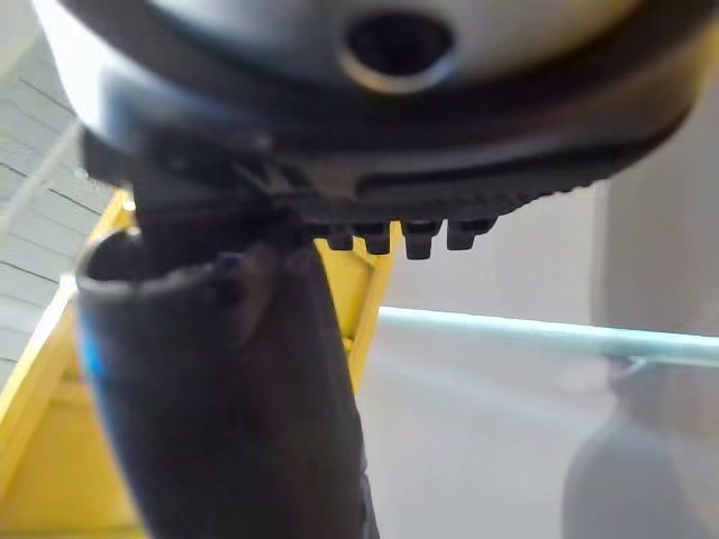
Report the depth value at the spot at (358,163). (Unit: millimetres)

63 millimetres

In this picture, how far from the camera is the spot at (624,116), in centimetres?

6 centimetres

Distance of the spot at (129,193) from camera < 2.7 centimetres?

No

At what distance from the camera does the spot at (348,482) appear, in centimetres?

8 centimetres

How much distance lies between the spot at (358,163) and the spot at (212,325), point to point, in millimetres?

37 millimetres

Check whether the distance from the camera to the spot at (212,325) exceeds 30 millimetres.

Yes

